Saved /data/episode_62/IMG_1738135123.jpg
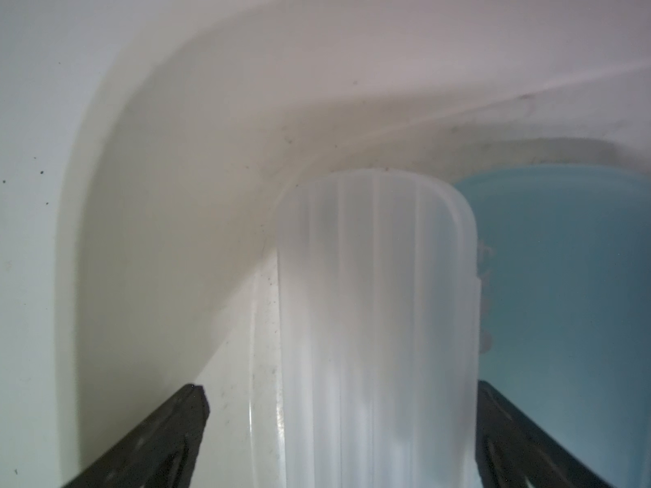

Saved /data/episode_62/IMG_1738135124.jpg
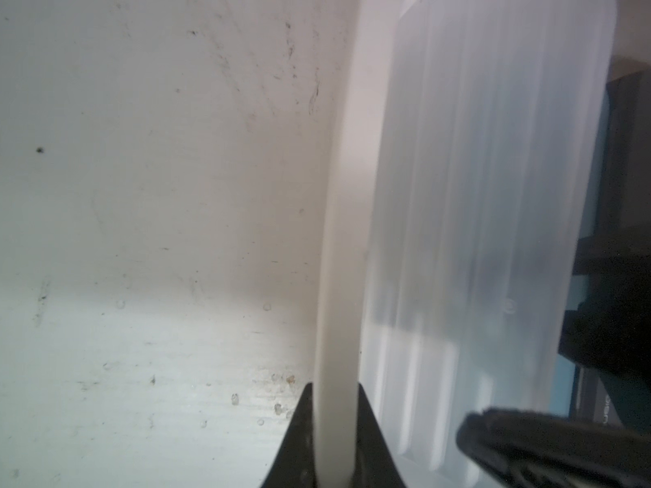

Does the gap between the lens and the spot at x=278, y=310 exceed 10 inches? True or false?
False
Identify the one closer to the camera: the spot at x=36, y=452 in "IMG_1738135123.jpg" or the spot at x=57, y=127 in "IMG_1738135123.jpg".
spot at x=57, y=127 in "IMG_1738135123.jpg"
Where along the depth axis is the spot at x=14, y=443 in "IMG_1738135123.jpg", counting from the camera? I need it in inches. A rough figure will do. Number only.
9
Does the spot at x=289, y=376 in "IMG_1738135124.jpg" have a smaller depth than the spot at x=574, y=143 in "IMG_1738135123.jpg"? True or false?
False
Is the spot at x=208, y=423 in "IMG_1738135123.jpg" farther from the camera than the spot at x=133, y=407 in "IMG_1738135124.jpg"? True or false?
True
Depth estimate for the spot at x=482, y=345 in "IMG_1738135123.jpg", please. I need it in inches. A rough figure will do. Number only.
4
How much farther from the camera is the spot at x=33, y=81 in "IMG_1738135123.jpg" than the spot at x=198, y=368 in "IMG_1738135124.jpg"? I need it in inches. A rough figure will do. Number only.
2
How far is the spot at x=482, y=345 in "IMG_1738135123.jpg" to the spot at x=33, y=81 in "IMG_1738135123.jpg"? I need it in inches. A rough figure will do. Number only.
11
